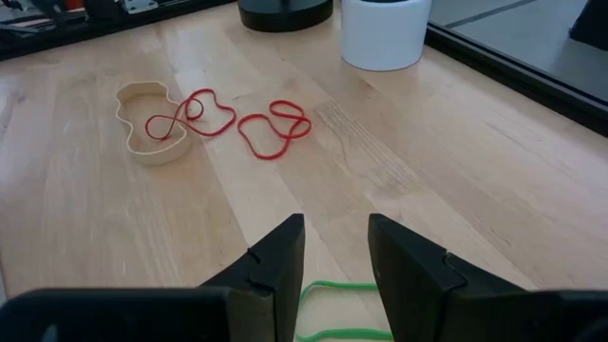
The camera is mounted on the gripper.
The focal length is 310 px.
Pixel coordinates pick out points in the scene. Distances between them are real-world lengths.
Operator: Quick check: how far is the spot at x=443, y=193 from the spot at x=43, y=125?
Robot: 16.3 in
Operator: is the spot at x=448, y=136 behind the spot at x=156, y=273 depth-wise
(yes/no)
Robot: Yes
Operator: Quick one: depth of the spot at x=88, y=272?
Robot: 8.3 in
